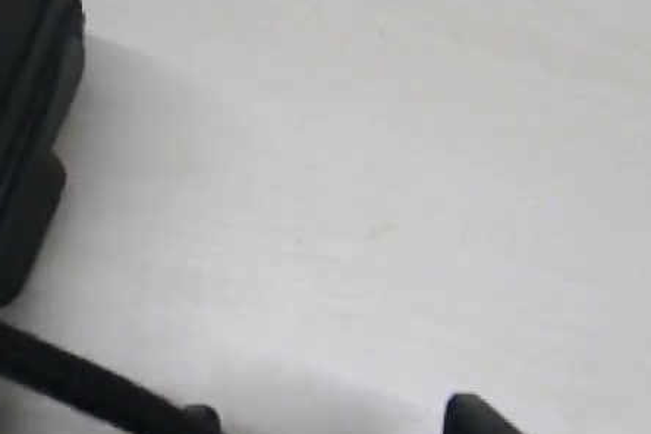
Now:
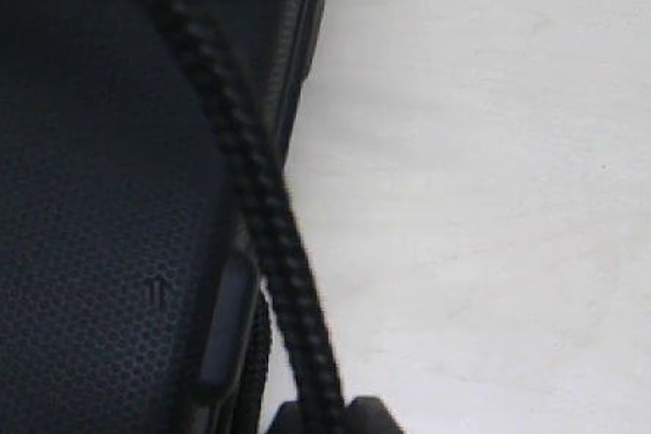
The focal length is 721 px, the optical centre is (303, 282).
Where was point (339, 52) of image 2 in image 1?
[101, 238]
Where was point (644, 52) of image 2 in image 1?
[513, 282]
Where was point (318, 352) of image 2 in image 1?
moved
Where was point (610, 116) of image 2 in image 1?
[454, 369]
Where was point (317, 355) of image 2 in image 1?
moved
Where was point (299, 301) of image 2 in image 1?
moved
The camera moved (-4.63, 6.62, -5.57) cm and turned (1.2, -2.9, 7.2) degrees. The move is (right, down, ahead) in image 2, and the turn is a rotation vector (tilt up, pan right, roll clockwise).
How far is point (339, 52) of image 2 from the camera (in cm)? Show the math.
Same point in image 1: (101, 238)
Lens distortion: small
With the camera's turn undone = (101, 238) rotated by (-1.2, 2.9, -7.2) degrees = (137, 277)
Shift in y = 277 - 52 = 225 px
Pixels from centre = 277 - 282 = -5 px
Depth = (focal length · move down - pixels from centre · move ahead) / shift = (721 · 6.62 - (-5) · (-5.57)) / 225 = (4773.02 - 27.85) / 225 = 4745.17 / 225 = 21.1 cm
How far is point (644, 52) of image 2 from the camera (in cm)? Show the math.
Same point in image 1: (513, 282)
Lens distortion: small
With the camera's turn undone = (513, 282) rotated by (-1.2, 2.9, -7.2) degrees = (552, 268)
Shift in y = 268 - 52 = 216 px
Pixels from centre = 268 - 282 = -14 px
Depth = (focal length · move down - pixels from centre · move ahead) / shift = (721 · 6.62 - (-14) · (-5.57)) / 216 = (4773.02 - 77.98) / 216 = 4695.04 / 216 = 21.7 cm
